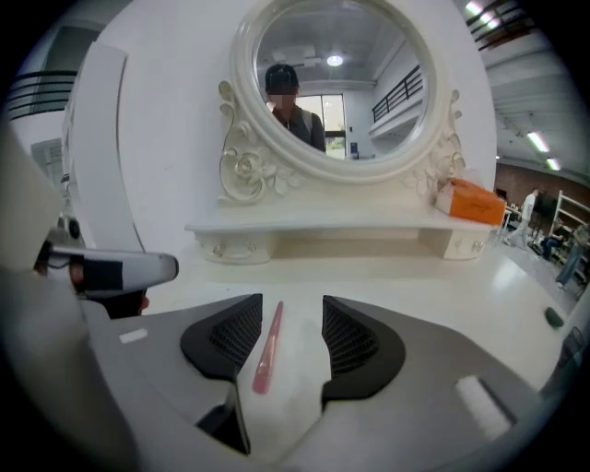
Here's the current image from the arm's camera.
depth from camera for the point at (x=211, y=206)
approx. 0.403 meters
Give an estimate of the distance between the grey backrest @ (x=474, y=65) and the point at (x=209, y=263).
not in frame
